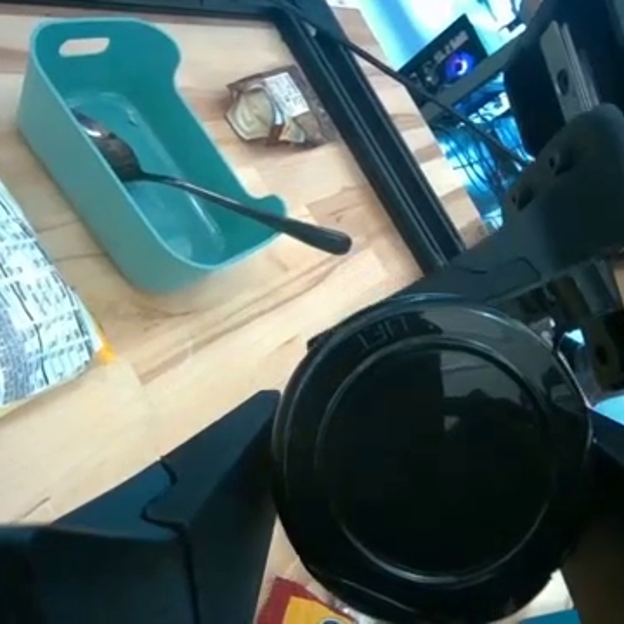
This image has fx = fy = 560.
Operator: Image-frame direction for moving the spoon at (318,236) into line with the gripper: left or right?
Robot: Right.
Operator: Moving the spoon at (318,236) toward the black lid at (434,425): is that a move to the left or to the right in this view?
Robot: Right.
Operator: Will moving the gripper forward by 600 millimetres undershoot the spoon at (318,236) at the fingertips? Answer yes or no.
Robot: No.
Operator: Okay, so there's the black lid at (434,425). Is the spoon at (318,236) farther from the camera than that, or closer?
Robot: Farther.
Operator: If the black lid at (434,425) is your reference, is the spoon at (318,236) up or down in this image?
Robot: Up.
